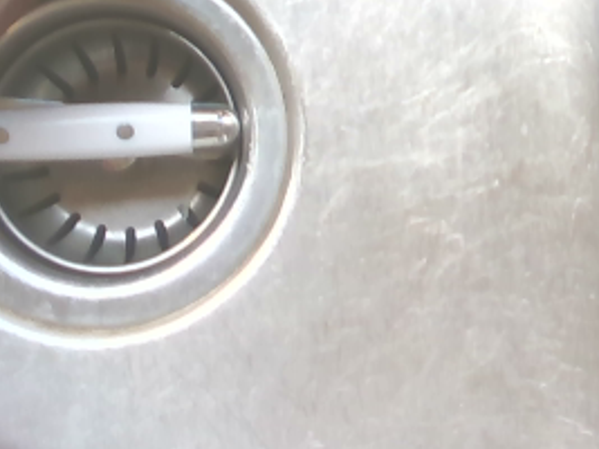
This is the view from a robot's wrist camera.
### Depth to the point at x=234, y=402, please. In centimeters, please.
That's 39.2 centimeters.

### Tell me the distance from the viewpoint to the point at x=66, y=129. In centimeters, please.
38.4 centimeters.

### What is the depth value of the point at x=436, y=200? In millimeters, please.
Roughly 386 millimeters.

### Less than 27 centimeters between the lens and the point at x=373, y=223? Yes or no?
No

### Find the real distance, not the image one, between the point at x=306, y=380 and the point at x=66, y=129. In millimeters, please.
Just about 97 millimeters.

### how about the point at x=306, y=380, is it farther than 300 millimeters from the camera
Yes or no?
Yes

